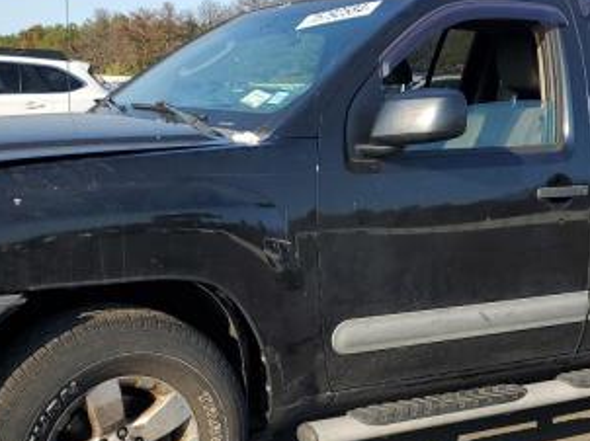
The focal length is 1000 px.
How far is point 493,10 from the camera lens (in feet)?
12.8

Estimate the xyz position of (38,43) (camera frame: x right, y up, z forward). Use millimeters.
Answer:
(-13959, 9571, 54936)

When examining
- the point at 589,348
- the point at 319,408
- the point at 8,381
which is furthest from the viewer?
the point at 589,348

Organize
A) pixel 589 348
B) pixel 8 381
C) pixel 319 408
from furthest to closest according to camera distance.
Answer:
pixel 589 348 > pixel 319 408 > pixel 8 381

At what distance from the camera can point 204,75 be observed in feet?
13.6

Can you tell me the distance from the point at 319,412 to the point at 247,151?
98 cm

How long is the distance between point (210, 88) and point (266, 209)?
3.05ft

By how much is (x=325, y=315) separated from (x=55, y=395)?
0.95 meters

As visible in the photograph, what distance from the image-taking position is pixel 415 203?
3.51 meters

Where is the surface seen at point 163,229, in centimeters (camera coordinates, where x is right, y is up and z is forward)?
(-40, -3, 302)

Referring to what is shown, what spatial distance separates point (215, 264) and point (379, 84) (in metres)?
0.91

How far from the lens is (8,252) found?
110 inches

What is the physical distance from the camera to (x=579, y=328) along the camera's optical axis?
13.3 feet

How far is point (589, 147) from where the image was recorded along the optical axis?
13.1 ft

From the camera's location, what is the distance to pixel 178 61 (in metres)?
4.51

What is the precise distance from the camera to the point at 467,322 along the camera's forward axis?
12.1 ft

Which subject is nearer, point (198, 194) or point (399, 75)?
point (198, 194)

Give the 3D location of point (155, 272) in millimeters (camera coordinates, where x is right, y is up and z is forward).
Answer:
(-424, -158, 3026)

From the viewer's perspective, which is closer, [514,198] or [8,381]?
[8,381]

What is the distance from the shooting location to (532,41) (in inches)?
163

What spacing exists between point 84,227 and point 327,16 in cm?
152

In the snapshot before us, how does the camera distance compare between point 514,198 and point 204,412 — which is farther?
point 514,198

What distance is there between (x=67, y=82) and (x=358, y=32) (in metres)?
10.0
